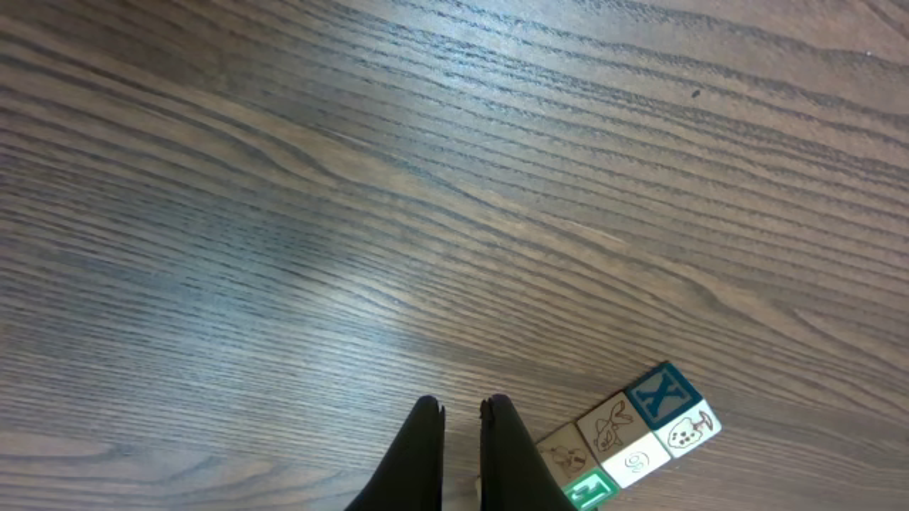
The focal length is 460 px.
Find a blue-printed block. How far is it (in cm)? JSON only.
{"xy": [663, 396], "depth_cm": 23.5}
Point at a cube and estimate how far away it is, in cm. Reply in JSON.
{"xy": [627, 447], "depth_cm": 23.0}
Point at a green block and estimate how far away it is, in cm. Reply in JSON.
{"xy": [591, 490], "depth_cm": 23.8}
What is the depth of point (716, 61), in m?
0.177
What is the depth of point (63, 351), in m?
0.177
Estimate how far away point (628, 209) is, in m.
0.199
